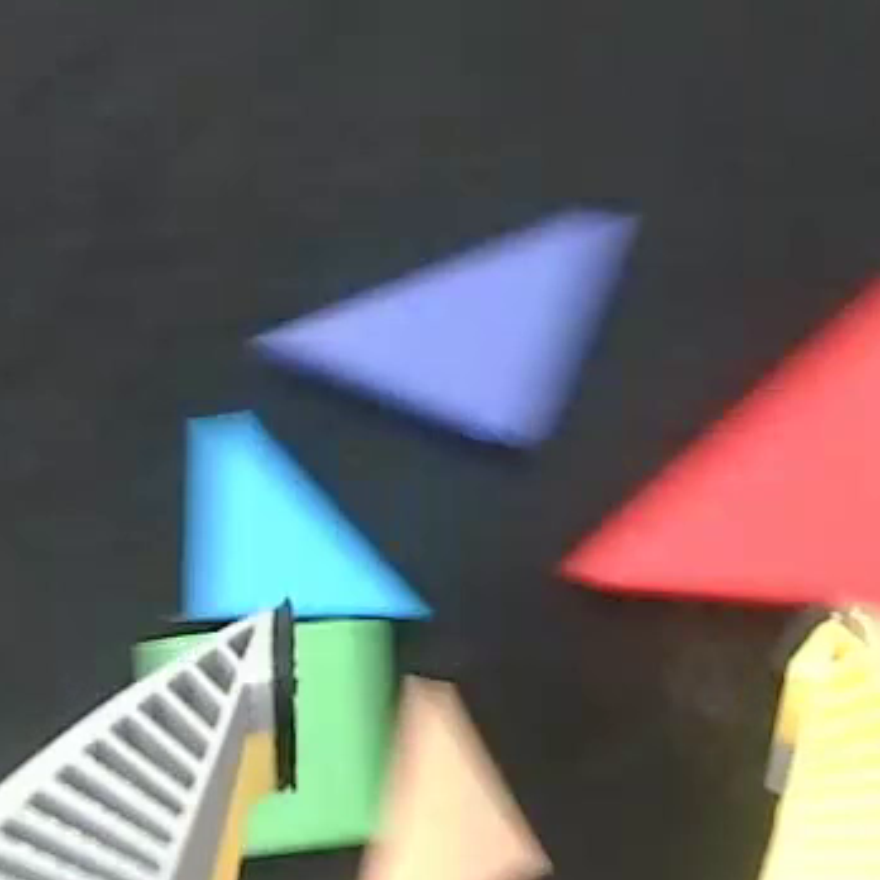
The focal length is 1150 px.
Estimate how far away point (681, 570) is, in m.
0.20
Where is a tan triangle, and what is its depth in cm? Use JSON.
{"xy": [456, 853], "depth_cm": 18.6}
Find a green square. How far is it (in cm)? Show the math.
Position in the image: (342, 656)
Endpoints: (306, 847), (352, 621)
Size in pixels = √((352 - 306)² + (847 - 621)²) = 231 px
True size ≈ 3.6 cm
Distance = focal length · true size / size in pixels = 1150 · 3.6 / 231 = 17.9 cm
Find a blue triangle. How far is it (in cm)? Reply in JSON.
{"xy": [269, 542], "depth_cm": 19.8}
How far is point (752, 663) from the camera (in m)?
0.20
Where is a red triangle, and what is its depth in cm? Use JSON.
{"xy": [830, 491], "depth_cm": 20.8}
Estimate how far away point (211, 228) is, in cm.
21.1
